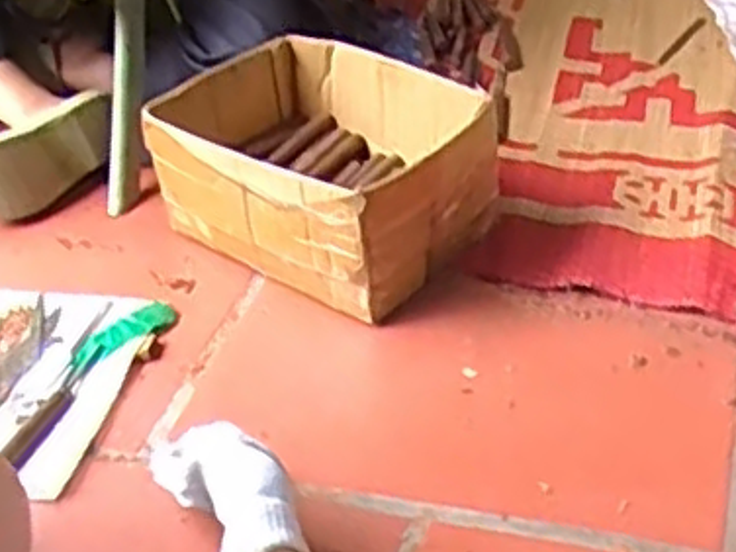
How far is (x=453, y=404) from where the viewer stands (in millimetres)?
997

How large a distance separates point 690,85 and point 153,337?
0.751m

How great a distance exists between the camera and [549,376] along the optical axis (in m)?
1.016

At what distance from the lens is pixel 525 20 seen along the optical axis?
1.614m

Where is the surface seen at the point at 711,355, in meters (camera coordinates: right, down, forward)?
(0.322, 0.074, 1.015)

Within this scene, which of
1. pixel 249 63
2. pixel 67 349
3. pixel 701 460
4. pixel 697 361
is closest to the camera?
pixel 701 460

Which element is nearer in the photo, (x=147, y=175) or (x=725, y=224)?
(x=725, y=224)

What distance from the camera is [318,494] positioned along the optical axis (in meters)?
0.934

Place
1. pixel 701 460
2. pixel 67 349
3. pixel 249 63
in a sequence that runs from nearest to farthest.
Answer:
1. pixel 701 460
2. pixel 67 349
3. pixel 249 63

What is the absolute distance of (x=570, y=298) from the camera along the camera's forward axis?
3.586 ft

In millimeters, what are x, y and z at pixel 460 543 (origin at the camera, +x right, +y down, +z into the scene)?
(75, 215, 874)

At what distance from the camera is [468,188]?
1102 mm

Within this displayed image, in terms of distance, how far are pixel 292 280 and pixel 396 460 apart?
250 mm

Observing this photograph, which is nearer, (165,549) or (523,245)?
(165,549)

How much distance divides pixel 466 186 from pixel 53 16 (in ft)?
2.207

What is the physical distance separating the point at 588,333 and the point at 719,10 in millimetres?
712

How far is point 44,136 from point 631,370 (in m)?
0.712

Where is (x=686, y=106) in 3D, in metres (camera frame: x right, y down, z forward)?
(0.397, -0.211, 1.361)

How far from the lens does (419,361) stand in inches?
41.03

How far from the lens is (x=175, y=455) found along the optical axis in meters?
0.926

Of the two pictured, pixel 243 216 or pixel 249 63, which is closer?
pixel 243 216

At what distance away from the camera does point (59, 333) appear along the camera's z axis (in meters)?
1.134

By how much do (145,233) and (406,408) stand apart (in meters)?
0.472
